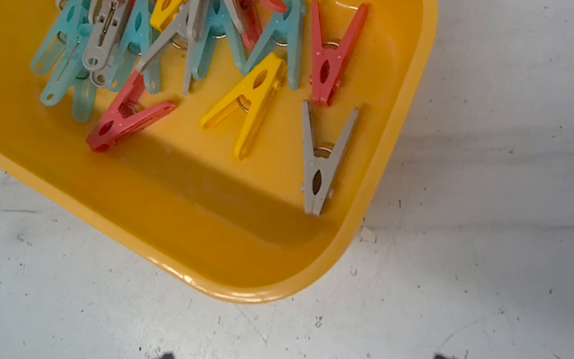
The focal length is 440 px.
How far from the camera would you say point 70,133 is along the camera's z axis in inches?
11.02

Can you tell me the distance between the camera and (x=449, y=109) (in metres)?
0.225

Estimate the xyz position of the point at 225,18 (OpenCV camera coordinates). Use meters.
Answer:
(-0.035, -0.087, 0.250)

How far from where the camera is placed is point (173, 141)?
265 mm

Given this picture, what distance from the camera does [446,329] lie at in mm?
217

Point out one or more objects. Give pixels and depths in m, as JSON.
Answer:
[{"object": "storage box", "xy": [206, 208], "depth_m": 0.254}]

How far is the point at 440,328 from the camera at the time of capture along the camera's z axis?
218mm

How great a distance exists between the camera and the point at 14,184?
0.297 m

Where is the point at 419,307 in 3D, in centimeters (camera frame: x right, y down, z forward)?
(6.5, 5.7, 22.2)

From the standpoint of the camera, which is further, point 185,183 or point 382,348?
point 185,183

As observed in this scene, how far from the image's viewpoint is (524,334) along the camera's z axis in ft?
0.682

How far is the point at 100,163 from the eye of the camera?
268 millimetres

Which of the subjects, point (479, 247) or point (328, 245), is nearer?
point (328, 245)

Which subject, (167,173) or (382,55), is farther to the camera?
(167,173)

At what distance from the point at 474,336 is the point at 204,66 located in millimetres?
195

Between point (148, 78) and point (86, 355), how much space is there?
15.2 cm

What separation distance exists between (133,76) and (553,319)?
248mm

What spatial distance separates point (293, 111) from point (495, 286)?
13.0 cm
